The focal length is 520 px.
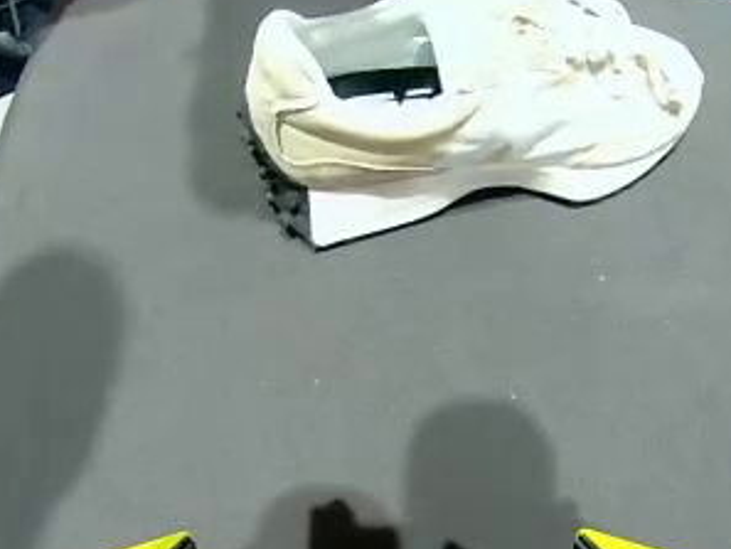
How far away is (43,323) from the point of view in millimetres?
281

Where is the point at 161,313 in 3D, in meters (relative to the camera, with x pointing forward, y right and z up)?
(0.278, -0.115, -0.019)

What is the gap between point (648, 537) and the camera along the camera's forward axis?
213 mm

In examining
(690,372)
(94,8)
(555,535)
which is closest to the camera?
(555,535)

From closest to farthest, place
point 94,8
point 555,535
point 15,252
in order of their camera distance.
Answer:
point 555,535 < point 15,252 < point 94,8

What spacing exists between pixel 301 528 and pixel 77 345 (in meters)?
0.168

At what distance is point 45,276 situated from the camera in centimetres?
29.4

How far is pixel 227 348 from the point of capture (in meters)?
0.268

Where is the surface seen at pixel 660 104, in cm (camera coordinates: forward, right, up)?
(26.4, 17.2, 10.8)

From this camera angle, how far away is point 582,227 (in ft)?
0.948

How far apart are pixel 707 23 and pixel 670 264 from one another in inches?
11.91

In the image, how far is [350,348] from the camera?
265 mm

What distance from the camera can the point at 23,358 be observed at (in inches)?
10.70

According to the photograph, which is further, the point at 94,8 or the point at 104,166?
the point at 94,8

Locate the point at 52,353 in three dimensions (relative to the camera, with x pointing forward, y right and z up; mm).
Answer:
(272, -189, -41)

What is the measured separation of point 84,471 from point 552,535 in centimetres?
25.0

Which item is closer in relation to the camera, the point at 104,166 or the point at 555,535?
the point at 555,535

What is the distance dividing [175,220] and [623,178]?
0.273 metres

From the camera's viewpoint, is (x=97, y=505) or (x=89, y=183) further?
(x=89, y=183)

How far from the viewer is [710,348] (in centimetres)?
25.4

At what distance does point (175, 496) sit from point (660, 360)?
0.270m

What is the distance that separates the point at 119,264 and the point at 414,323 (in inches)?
7.10

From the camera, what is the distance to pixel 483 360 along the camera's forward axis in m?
0.258
